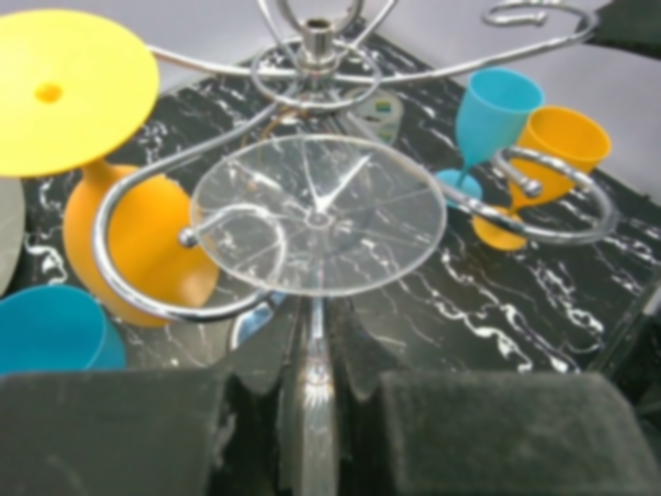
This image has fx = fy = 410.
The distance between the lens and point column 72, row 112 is fourteen centimetres.
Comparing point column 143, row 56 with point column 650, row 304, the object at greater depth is point column 650, row 304.
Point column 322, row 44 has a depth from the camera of sixteen centimetres.
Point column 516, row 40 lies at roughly sixty-seven centimetres from the camera.
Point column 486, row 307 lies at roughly forty-eight centimetres from the camera.
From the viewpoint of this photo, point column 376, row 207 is fourteen centimetres away.
